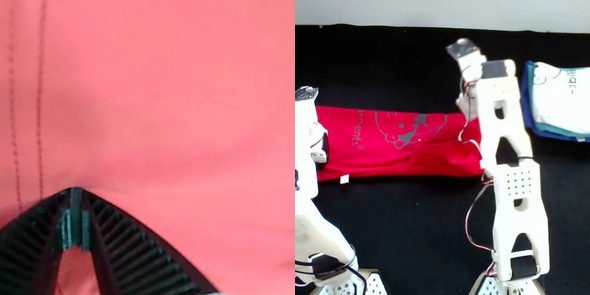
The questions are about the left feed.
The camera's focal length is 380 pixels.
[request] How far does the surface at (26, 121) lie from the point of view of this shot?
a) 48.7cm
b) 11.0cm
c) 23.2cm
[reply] b
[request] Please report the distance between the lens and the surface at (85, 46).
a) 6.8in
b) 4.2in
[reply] b
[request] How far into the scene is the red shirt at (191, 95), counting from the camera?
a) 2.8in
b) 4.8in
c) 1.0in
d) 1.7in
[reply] b
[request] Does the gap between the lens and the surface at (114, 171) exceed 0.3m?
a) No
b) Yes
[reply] a
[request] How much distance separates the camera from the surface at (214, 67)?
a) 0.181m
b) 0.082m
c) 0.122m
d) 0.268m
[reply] c
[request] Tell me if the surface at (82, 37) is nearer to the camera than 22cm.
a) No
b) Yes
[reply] b
